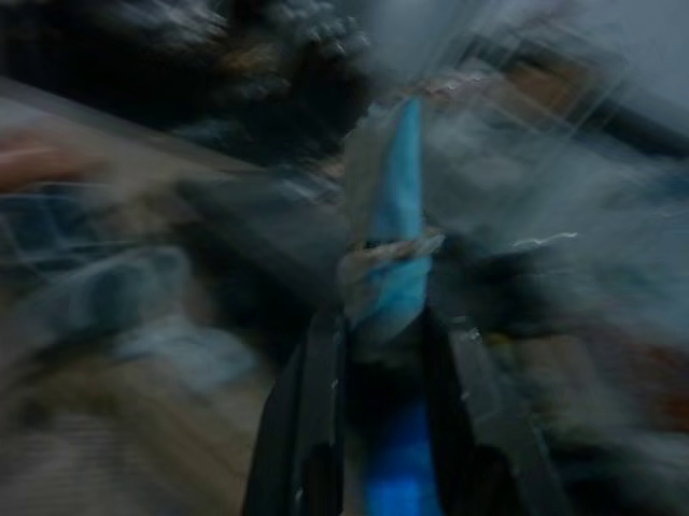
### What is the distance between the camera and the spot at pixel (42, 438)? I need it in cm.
~16.9 cm

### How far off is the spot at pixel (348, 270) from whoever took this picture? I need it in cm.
~9.3 cm

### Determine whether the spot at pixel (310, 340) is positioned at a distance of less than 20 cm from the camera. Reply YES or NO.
YES

